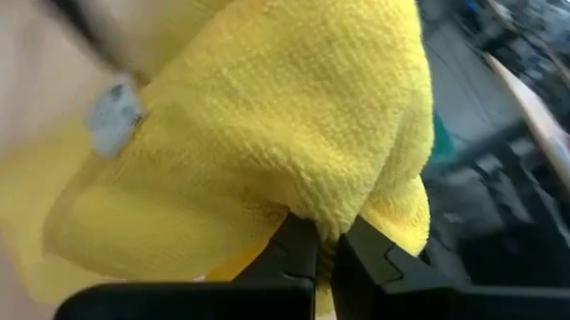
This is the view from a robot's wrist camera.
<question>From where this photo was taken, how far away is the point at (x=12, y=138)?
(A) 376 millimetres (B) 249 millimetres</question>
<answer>(B)</answer>
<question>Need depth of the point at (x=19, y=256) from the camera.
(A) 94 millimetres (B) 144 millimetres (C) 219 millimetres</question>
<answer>(C)</answer>
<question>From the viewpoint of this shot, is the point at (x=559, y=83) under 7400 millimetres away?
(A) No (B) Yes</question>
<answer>(B)</answer>
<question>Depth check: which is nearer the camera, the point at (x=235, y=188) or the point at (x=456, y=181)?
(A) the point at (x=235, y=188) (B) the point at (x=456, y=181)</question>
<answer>(A)</answer>
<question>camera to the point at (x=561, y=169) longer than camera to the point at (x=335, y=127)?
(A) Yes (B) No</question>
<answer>(A)</answer>
